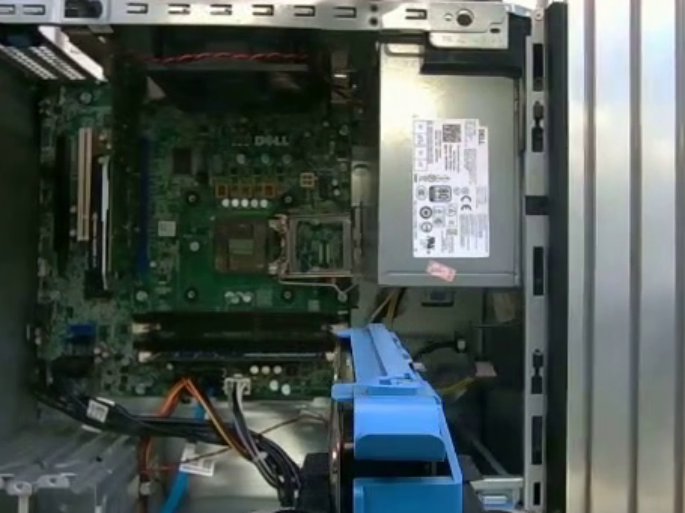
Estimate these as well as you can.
Question: ok so the spot at (315,33) and the spot at (491,313), which one is further away from the camera in this shot
(1) the spot at (315,33)
(2) the spot at (491,313)
Answer: (2) the spot at (491,313)

Question: Is it the spot at (41,151) or the spot at (8,27) that's closer to the camera?
(1) the spot at (8,27)
(2) the spot at (41,151)
Answer: (1) the spot at (8,27)

Question: Is it more than 20 cm from the camera to the spot at (26,470)?
(1) No
(2) Yes
Answer: (2) Yes

Question: From the camera, how far is the spot at (410,149)?
(1) 99.0 cm
(2) 33.2 cm
(3) 19.3 cm
(4) 57.4 cm
Answer: (2) 33.2 cm

Question: how far the spot at (8,27) from the spot at (26,470)
(1) 14.4 cm
(2) 24.9 cm
(3) 74.8 cm
(4) 43.2 cm
Answer: (2) 24.9 cm

Question: Please estimate how far the spot at (265,41) lies from the spot at (491,313).
(1) 43.3 cm
(2) 72.9 cm
(3) 25.8 cm
Answer: (3) 25.8 cm

Question: Please tell me the depth of the spot at (265,41) as seen from the camera.
(1) 32.7 cm
(2) 15.0 cm
(3) 3.2 cm
(4) 6.9 cm
Answer: (1) 32.7 cm

Question: Roughly how far is the spot at (315,33) from the spot at (410,149) in the actual scene?
(1) 11.6 cm
(2) 16.5 cm
(3) 23.4 cm
(4) 8.1 cm
Answer: (4) 8.1 cm

